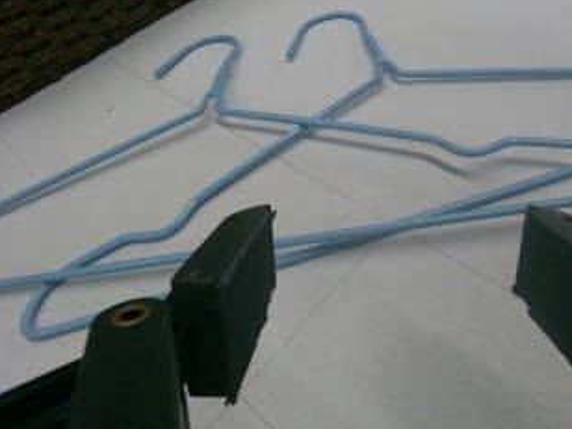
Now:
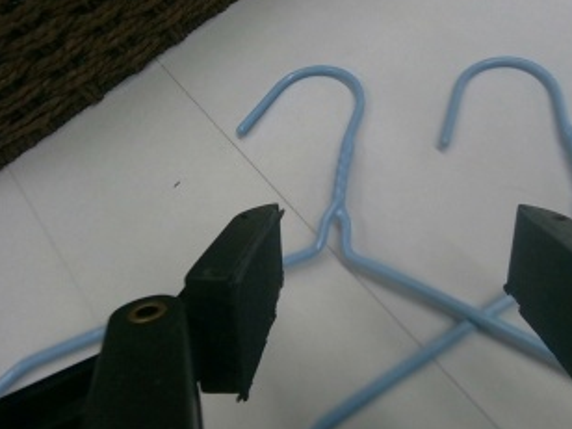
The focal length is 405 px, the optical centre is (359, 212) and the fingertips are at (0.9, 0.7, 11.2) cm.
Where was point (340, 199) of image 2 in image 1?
[218, 91]
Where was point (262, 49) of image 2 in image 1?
[176, 37]
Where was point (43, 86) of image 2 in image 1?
[17, 62]
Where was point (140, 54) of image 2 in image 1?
[88, 46]
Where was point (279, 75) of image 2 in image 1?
[185, 44]
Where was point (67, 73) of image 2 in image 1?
[35, 54]
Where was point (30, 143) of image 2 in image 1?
[5, 106]
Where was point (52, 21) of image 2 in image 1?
[27, 17]
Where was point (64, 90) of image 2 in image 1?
[32, 66]
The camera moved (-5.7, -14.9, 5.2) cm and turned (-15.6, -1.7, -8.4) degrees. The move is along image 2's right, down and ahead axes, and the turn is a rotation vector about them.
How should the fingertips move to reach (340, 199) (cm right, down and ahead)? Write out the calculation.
Match in image 1: (218, 91)
Lens distortion: small
Corrected for the turn = (218, 91) rotated by (15.6, 1.7, 8.4) degrees = (243, -63)
Shift in y = -63 - 199 = -262 px
Pixels from centre = -63 - 212 = -275 px
Depth = (focal length * move down - pixels from centre * move ahead) / shift = (405 * (-14.9) - (-275) * 5.2) / (-262) = (-6034.5 - (-1430)) / (-262) = -4604.5 / (-262) = 17.6 cm
Right of the camera = (x - centre x) * depth / focal length = (340 - 359) * 17.6 / 405 = -0.8 cm
Down from the camera = (y - centre y) * depth / focal length = (199 - 212) * 17.6 / 405 = -0.6 cm
Offset = (right, down, depth) - fingertips = (-0.8, -0.6, 17.6) - (0.9, 0.7, 11.2) = (-1.7, -1.3, 6.4) cm
Between the fingers? no
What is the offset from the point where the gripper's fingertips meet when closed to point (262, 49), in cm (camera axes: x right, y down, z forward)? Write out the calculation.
Match in image 1: (176, 37)
Lens distortion: small
Corrected for the turn = (176, 37) rotated by (15.6, 1.7, 8.4) degrees = (198, -143)
Shift in y = -143 - 49 = -192 px
Pixels from centre = -143 - 212 = -355 px
Depth = (focal length * move down - pixels from centre * move ahead) / shift = (405 * (-14.9) - (-355) * 5.2) / (-192) = (-6034.5 - (-1846)) / (-192) = -4188.5 / (-192) = 21.8 cm
Right of the camera = (x - centre x) * depth / focal length = (262 - 359) * 21.8 / 405 = -5.2 cm
Down from the camera = (y - centre y) * depth / focal length = (49 - 212) * 21.8 / 405 = -8.8 cm
Offset = (right, down, depth) - fingertips = (-5.2, -8.8, 21.8) - (0.9, 0.7, 11.2) = (-6.1, -9.5, 10.6) cm
Between the fingers? no
